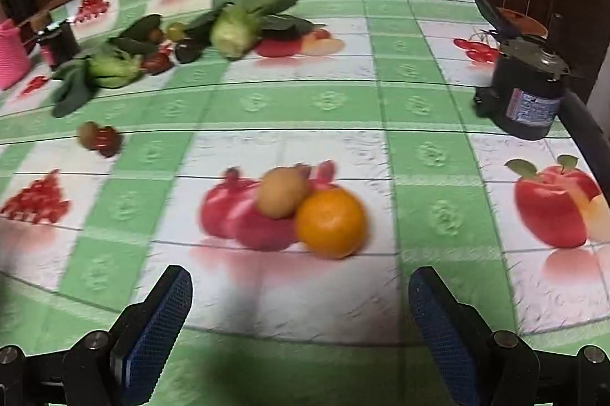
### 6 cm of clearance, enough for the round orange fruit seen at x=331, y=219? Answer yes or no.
Yes

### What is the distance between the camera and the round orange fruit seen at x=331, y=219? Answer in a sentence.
In camera coordinates, the round orange fruit seen at x=331, y=219 has a depth of 15.0 cm.

